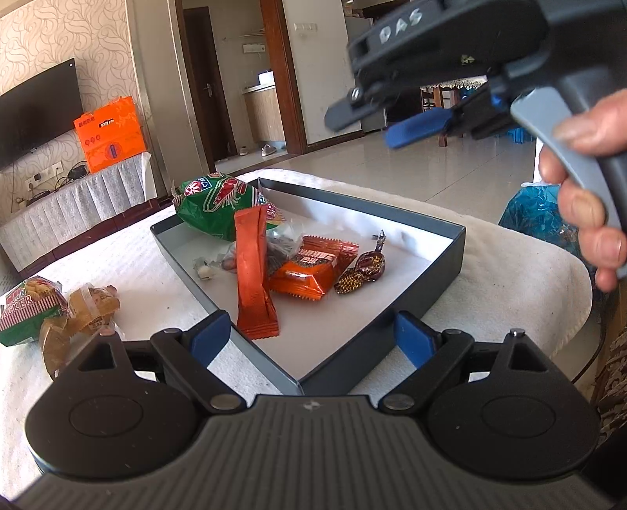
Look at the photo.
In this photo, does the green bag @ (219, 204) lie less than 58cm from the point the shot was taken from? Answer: yes
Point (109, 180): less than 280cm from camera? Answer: yes
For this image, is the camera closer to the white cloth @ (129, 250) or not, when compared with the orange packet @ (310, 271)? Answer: no
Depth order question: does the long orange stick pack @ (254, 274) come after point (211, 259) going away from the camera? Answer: no
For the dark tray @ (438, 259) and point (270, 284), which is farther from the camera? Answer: point (270, 284)
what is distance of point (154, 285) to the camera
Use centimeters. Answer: 28.2cm
